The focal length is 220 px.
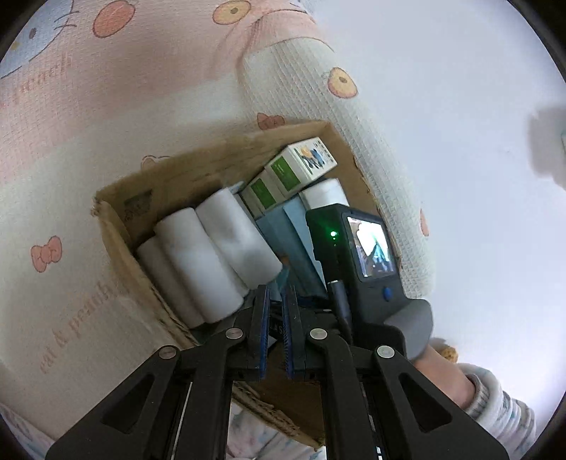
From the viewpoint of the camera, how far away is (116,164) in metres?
0.22

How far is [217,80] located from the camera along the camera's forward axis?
33.0 centimetres

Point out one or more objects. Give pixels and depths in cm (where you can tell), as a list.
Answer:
- white wall [460, 141]
- blue foam slab [283, 230]: 26.7 cm
- white foam slab [324, 193]: 26.6 cm
- cardboard box [169, 184]

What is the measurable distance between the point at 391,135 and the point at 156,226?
364 millimetres

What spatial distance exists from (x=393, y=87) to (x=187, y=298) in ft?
1.52

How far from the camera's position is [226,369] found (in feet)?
0.20

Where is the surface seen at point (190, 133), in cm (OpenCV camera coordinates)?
(-15.1, -17.4, 31.3)

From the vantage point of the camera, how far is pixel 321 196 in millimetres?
265

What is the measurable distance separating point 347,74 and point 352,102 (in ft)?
0.17

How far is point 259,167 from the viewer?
0.26 metres

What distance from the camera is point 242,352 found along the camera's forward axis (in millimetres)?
70

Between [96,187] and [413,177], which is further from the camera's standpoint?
[413,177]

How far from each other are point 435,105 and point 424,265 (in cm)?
30.3

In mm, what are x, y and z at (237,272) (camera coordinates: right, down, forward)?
(-45, 37, 223)

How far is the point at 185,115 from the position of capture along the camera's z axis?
309mm

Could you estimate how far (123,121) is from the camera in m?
0.23

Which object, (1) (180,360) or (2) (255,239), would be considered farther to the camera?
(2) (255,239)

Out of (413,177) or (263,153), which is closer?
(263,153)
